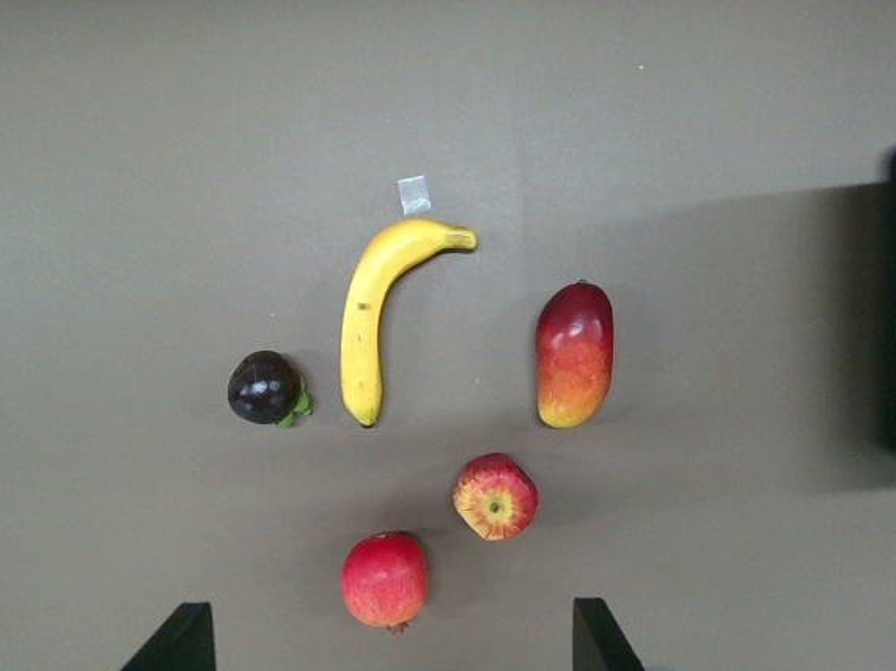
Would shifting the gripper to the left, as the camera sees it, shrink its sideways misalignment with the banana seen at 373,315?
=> yes
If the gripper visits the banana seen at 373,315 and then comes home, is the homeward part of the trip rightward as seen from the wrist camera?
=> yes
